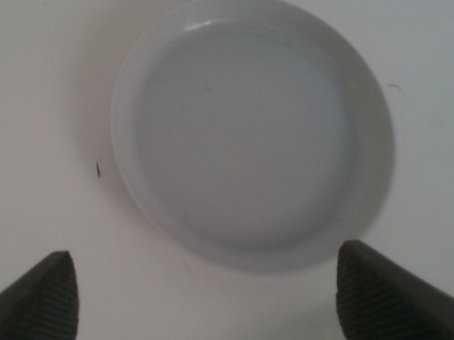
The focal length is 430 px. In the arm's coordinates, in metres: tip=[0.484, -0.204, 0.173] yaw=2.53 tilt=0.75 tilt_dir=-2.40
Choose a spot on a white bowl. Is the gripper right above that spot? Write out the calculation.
White bowl: at (254, 147)
Where the gripper would land: (163, 302)
Gap right in the picture ≈ 0.061 m
Gap up in the picture ≈ 0.096 m
Picture right, in the arm's axes = (cos(yaw), sin(yaw)) = (cos(2.53), sin(2.53)) = (-0.819, 0.574)
Picture up, in the arm's axes = (-sin(yaw), cos(yaw)) = (-0.574, -0.819)
Move = gap right × picture right + gap up × picture up = 0.061 × (-0.819, 0.574) + 0.096 × (-0.574, -0.819) = (-0.105, -0.044) m
New position = tip + move = (0.484, -0.204) + (-0.105, -0.044) = (0.379, -0.248) m
Distance to move = √((-0.105)² + (-0.044)²) = 0.114 m
Lined up (within 0.02 m)? 0.114 ≥ 0.02, so no
